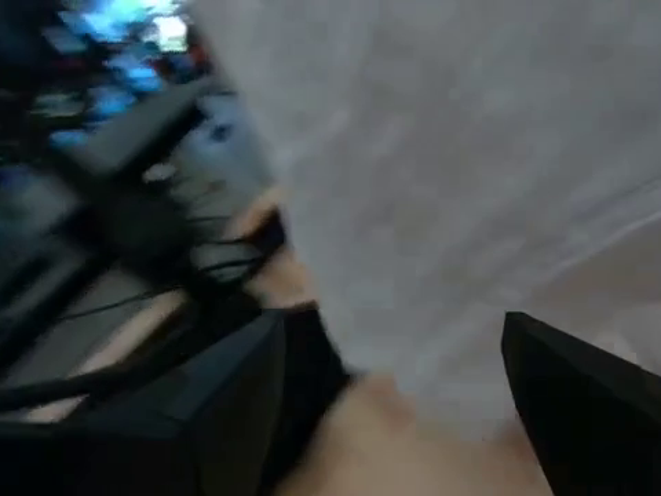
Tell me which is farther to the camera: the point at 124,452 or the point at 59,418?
the point at 59,418

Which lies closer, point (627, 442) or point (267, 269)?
point (627, 442)

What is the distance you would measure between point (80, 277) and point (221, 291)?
40.8 centimetres

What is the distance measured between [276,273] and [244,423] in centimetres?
53.8

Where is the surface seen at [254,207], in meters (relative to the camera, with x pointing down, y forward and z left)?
(-0.069, 0.765, 0.128)

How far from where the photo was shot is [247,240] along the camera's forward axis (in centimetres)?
68.8

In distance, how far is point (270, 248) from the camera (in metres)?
0.651

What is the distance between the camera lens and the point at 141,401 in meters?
0.064

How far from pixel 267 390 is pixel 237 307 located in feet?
1.670

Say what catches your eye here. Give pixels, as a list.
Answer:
- cloth (462, 207)

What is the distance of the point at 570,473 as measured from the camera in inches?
3.01

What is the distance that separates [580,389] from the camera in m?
0.073

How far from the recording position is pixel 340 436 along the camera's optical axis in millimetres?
391

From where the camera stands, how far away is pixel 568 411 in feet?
0.252

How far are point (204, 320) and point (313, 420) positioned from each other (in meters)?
0.246

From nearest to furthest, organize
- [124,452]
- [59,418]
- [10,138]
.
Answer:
1. [124,452]
2. [10,138]
3. [59,418]

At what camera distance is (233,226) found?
0.754m

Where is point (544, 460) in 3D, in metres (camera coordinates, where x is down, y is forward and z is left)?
(0.042, 0.085, -0.042)
